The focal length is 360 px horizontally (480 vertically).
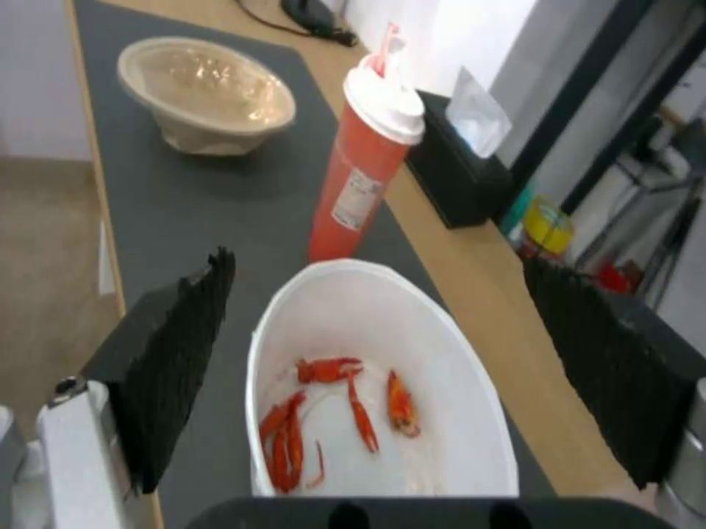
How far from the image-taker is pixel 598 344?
0.302ft

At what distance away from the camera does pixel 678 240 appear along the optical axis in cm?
205.4

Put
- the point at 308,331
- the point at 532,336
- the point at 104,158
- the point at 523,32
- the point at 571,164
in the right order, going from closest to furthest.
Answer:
1. the point at 308,331
2. the point at 104,158
3. the point at 532,336
4. the point at 523,32
5. the point at 571,164

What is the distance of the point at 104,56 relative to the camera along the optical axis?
20.40 inches

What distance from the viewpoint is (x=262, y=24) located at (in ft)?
2.604

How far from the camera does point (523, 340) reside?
22.52 inches

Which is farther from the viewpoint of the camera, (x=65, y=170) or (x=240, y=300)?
(x=65, y=170)

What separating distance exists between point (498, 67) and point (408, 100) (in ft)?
1.563

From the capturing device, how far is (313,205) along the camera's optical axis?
1.751ft

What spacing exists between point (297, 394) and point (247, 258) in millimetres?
152

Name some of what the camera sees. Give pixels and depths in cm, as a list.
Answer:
- white bowl (383, 397): 39.0 cm

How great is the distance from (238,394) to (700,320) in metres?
2.921

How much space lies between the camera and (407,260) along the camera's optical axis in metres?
0.553

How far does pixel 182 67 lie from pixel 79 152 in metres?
1.066

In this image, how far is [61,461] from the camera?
0.058 m

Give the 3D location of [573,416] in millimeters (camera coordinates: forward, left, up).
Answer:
(521, -328, -170)

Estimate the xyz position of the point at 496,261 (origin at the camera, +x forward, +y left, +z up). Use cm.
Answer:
(66.9, -27.1, 0.3)

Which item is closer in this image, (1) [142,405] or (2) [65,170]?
(1) [142,405]
